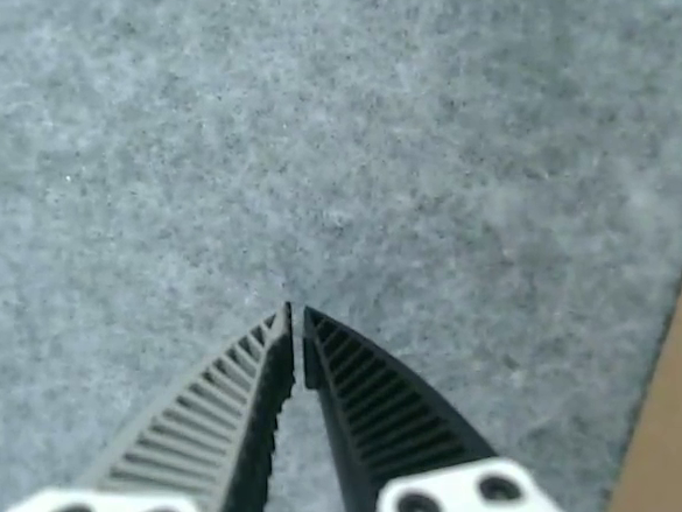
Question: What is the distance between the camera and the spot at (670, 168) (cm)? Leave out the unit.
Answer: 13.9

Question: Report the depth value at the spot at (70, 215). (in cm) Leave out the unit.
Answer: 12.6

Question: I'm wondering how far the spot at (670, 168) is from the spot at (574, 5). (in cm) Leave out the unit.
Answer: 4.9

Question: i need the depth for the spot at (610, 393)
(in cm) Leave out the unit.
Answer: 14.0

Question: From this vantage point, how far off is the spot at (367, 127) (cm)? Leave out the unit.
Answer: 13.1

